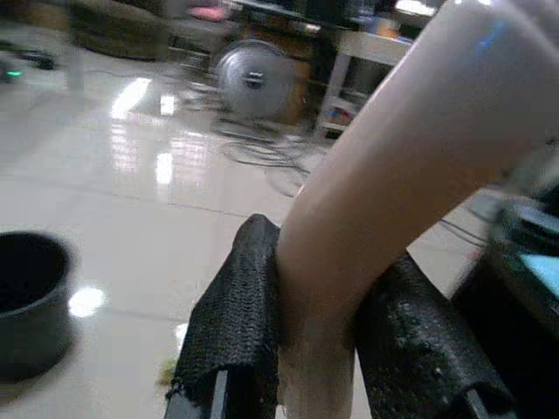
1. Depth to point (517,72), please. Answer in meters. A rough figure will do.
0.08 m or so.
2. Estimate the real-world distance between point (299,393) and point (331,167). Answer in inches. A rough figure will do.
Best guess: 2 in.
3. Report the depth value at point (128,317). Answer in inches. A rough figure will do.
I'd say 37 in.
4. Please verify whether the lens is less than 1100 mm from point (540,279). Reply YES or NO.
YES.
